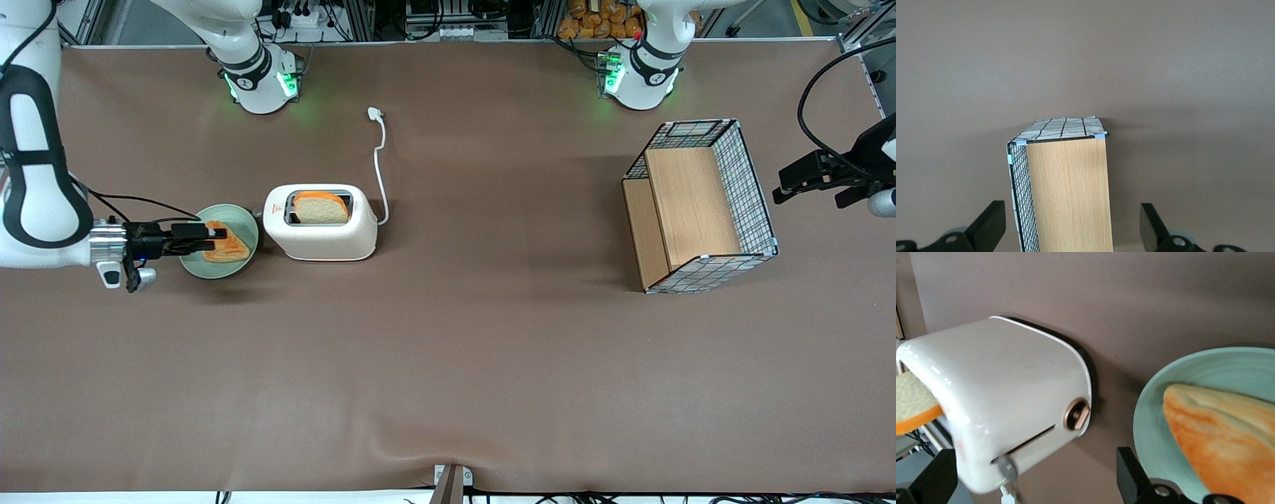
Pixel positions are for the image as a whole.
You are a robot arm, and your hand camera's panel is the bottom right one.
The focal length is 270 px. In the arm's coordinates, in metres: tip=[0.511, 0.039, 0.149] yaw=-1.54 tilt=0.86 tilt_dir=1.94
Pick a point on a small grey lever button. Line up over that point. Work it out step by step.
Small grey lever button: at (1006, 469)
Going straight down, the gripper lands at: (1157, 374)
Offset right in the picture ~ -0.059 m
Offset up in the picture ~ -0.066 m
Picture right, in the arm's axes = (cos(yaw), sin(yaw)) = (cos(-1.54), sin(-1.54)) = (0.031, -1.000)
Picture up, in the arm's axes = (-sin(yaw), cos(yaw)) = (1.000, 0.031)
Move = offset right * picture right + offset up * picture up = -0.059 * (0.031, -1.000) + (-0.066) * (1.000, 0.031) = (-0.068, 0.057) m
Goal = tip + move = (0.511, 0.039) + (-0.068, 0.057) = (0.443, 0.096) m
Length of the move = sqrt((-0.068)**2 + 0.057**2) = 0.089 m
Lined up before the move (within 0.02 m)? 0.089 >= 0.02, so no
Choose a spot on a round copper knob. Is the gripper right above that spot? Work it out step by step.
Round copper knob: at (1076, 414)
Going straight down, the gripper lands at: (1157, 374)
Offset right in the picture ~ -0.072 m
Offset up in the picture ~ -0.066 m
Picture right, in the arm's axes = (cos(yaw), sin(yaw)) = (cos(-1.54), sin(-1.54)) = (0.031, -1.000)
Picture up, in the arm's axes = (-sin(yaw), cos(yaw)) = (1.000, 0.031)
Move = offset right * picture right + offset up * picture up = -0.072 * (0.031, -1.000) + (-0.066) * (1.000, 0.031) = (-0.068, 0.070) m
Goal = tip + move = (0.511, 0.039) + (-0.068, 0.070) = (0.443, 0.109) m
Length of the move = sqrt((-0.068)**2 + 0.070**2) = 0.098 m
Lined up (within 0.02 m)? 0.098 >= 0.02, so no
